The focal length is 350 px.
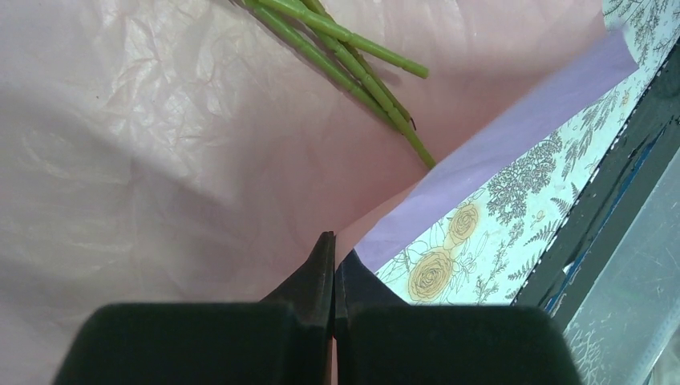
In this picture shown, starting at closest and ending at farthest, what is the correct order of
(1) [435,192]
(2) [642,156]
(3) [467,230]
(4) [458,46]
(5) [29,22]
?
(5) [29,22], (4) [458,46], (1) [435,192], (3) [467,230], (2) [642,156]

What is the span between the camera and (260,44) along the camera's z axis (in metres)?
0.135

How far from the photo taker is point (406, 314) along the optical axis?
0.033 m

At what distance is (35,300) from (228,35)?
11.9 centimetres

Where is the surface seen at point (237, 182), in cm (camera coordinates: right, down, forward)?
(-4.4, -0.6, 14.7)

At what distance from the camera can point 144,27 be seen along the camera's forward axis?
0.115 meters

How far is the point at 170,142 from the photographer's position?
12.9cm

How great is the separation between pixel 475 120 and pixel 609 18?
0.475ft

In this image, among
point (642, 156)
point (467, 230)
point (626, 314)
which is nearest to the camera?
point (467, 230)

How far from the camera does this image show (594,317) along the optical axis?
1.290 ft

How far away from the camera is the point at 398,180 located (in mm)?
191

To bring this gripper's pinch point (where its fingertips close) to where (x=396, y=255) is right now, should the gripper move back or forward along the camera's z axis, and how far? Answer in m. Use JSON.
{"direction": "forward", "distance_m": 0.058}

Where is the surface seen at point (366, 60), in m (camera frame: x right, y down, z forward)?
(0.012, -0.063, 0.160)

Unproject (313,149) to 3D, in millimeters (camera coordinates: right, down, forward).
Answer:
(-13, -22, 160)

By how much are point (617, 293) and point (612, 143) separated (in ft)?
0.706

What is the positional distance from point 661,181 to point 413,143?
0.368 meters

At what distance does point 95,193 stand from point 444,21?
0.174 m

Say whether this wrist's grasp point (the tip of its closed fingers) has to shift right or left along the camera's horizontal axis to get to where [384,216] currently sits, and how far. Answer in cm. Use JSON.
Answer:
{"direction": "right", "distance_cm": 2.6}

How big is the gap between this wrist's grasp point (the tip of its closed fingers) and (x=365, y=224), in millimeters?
42

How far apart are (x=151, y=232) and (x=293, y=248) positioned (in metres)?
0.063

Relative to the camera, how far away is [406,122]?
17.6 centimetres

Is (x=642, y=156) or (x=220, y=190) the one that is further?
(x=642, y=156)

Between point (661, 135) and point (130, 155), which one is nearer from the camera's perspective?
point (130, 155)

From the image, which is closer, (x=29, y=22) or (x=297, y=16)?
(x=29, y=22)

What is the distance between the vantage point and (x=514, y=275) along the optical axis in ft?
0.930

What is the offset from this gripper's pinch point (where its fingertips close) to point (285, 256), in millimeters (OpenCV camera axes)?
(-26, 11, 19)

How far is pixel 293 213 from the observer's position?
0.165m
